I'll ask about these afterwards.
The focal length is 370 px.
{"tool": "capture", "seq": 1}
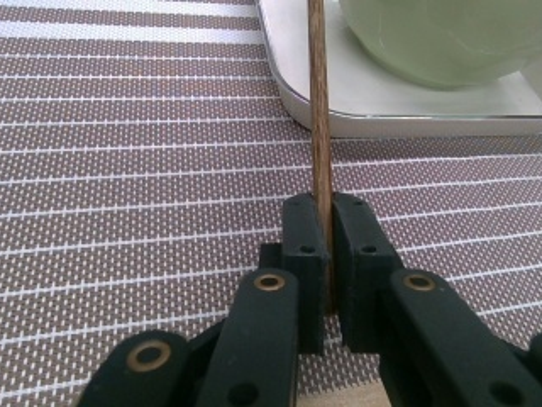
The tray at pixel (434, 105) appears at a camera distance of seventeen centimetres.
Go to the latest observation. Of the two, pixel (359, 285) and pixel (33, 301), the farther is pixel (33, 301).
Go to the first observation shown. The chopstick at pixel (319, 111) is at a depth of ten centimetres.
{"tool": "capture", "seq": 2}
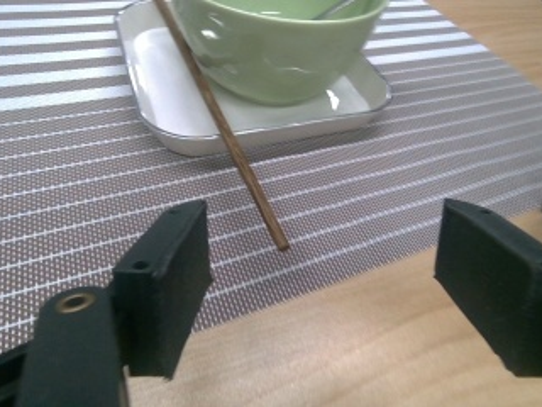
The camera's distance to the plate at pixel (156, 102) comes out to twenty-two centimetres.
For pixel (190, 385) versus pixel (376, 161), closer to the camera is pixel (190, 385).
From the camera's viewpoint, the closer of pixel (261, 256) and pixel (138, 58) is pixel (261, 256).
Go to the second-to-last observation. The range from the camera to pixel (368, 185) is fourteen centimetres.
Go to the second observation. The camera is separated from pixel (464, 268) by nine centimetres.
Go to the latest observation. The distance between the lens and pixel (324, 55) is eighteen centimetres.
